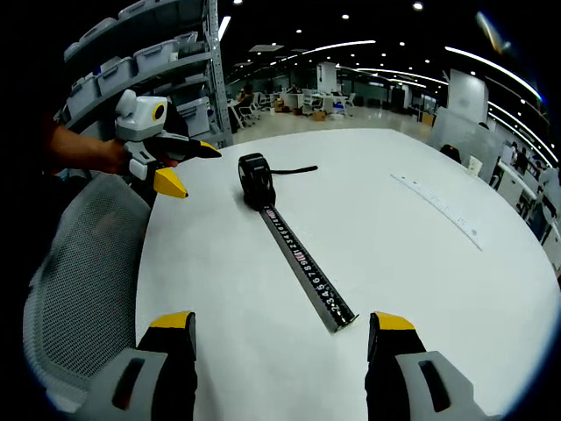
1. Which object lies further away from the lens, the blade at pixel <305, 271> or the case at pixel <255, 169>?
the case
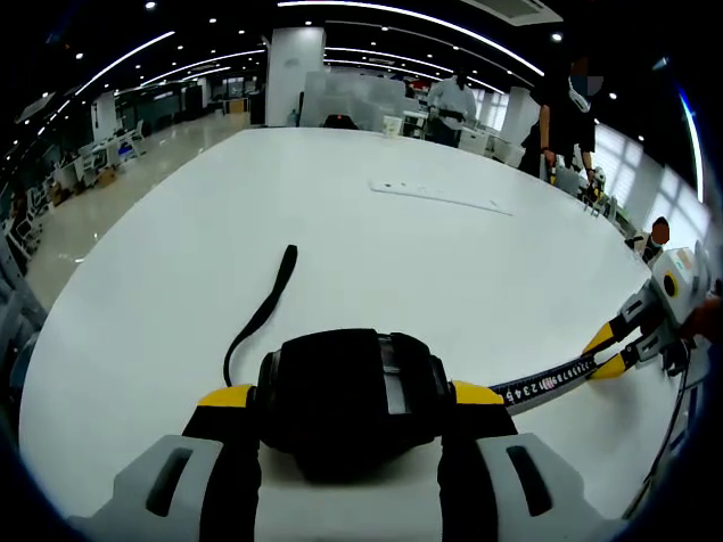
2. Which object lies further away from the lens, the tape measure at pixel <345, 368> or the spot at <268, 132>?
the spot at <268, 132>
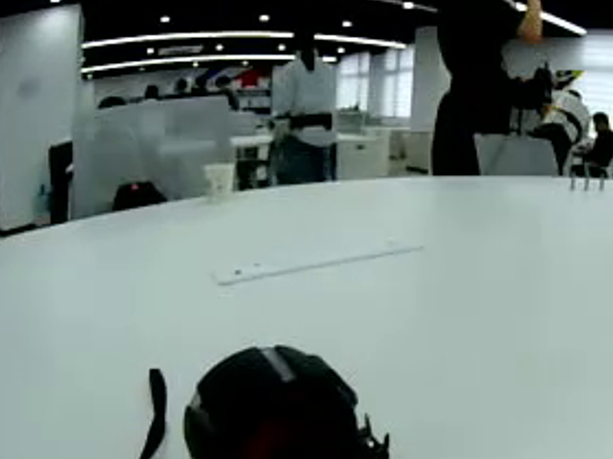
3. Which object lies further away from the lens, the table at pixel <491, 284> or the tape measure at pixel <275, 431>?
the table
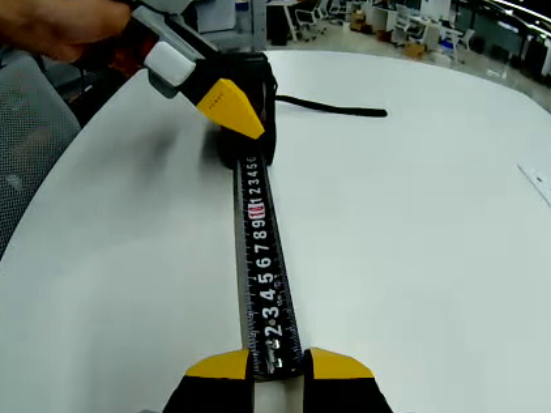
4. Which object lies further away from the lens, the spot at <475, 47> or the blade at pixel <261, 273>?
the spot at <475, 47>
